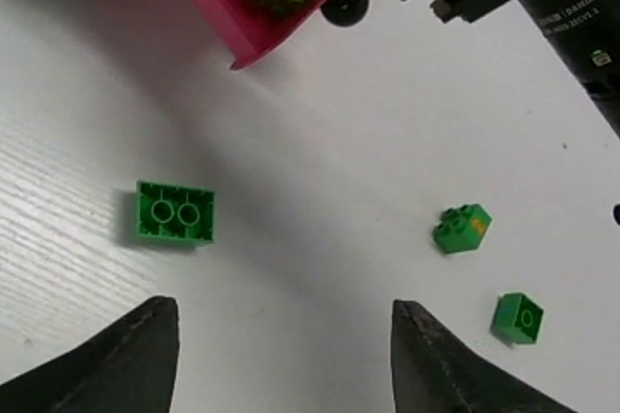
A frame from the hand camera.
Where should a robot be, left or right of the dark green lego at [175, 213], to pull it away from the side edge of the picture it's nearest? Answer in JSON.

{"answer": "right"}

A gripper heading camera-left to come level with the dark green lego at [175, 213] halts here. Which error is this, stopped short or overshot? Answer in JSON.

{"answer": "stopped short"}

